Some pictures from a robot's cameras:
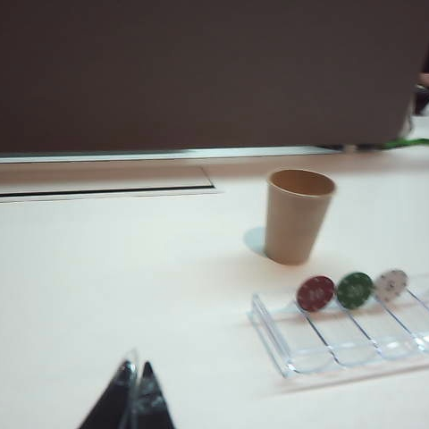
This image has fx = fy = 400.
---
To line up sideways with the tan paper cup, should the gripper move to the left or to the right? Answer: right
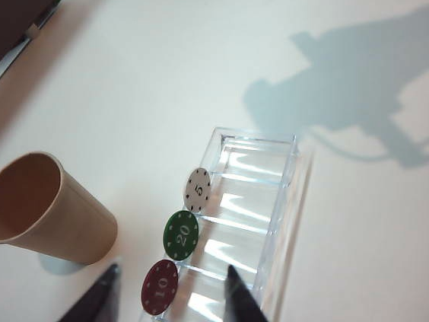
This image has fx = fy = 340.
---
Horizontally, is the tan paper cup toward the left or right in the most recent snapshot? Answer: left
